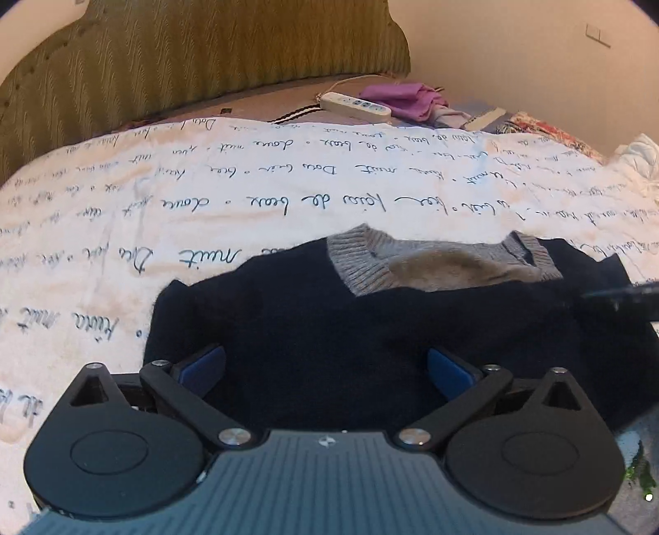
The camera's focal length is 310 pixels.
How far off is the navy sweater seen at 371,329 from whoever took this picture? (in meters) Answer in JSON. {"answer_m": 0.150}
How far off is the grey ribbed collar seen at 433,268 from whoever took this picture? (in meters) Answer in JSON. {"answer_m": 0.193}
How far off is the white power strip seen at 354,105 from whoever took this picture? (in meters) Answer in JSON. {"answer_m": 0.618}
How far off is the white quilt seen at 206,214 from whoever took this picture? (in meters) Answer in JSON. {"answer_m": 0.234}
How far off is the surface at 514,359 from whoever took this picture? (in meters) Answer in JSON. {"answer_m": 0.136}
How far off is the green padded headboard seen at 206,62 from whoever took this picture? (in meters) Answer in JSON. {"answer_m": 0.650}
